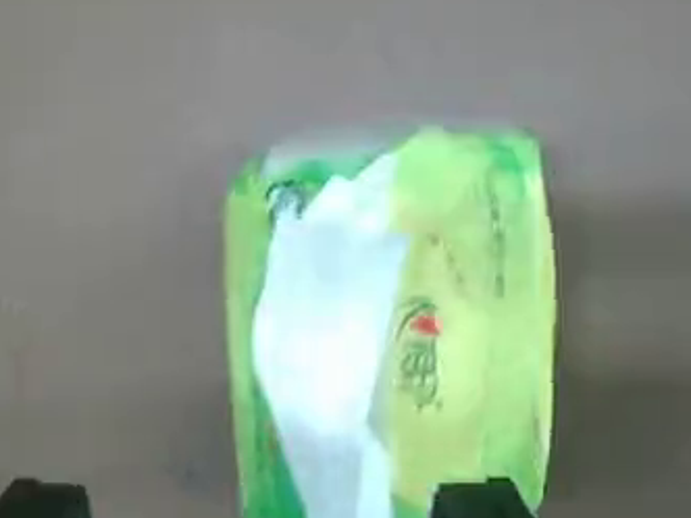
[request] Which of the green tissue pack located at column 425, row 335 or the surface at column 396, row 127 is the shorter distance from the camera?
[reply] The green tissue pack located at column 425, row 335
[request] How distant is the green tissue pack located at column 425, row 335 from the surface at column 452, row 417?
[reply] 2.7 cm
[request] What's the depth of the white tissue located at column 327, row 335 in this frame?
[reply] 23.4 cm
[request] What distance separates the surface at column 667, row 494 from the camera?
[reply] 30.7 cm
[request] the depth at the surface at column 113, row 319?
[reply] 33.0 cm
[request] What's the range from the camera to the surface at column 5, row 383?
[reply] 33.9 cm
